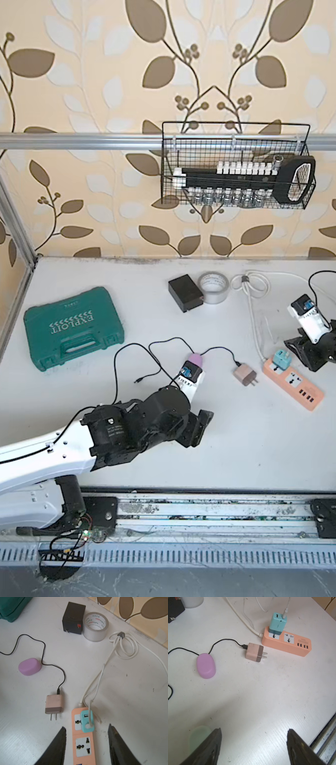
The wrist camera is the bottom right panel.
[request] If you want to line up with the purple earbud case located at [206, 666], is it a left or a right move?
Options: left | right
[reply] left
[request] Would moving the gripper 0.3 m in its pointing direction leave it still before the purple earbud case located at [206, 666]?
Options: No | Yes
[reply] No
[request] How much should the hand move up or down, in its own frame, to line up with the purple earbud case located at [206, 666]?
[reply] Up: 0.017 m.
